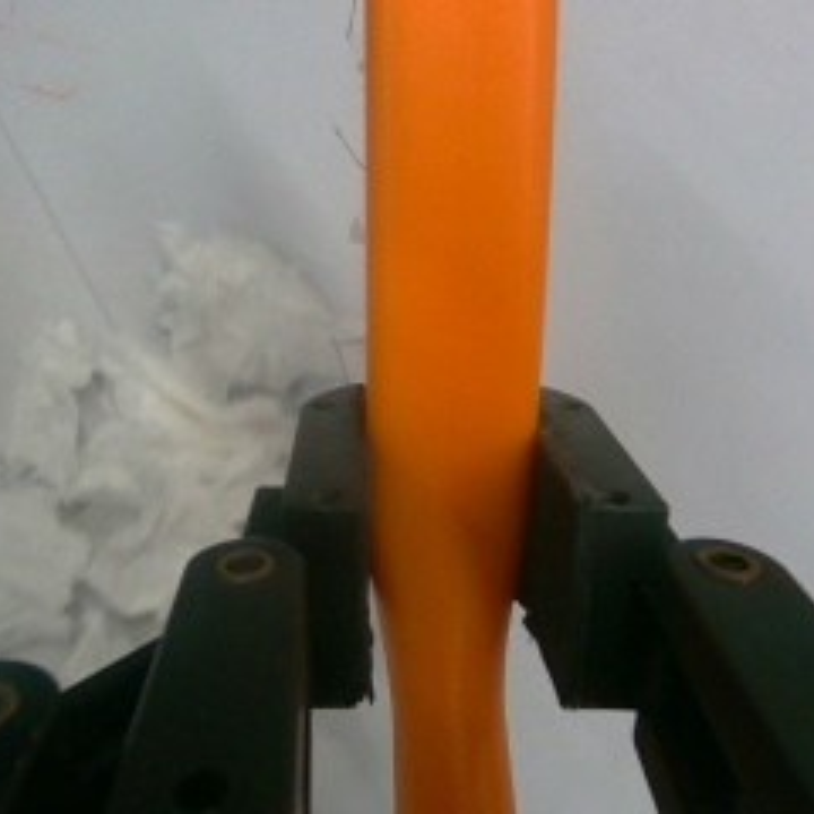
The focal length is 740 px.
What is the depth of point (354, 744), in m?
0.196
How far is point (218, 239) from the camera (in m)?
0.244
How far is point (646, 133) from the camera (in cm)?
26.1
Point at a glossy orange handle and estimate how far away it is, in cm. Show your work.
Pixel: (456, 256)
Endpoints: (367, 407), (537, 407)
Apparent size = 537 - 367 = 170 px
True size ≈ 2.1 cm
Distance = focal length · true size / apparent size = 740 · 2.1 / 170 = 9.1 cm
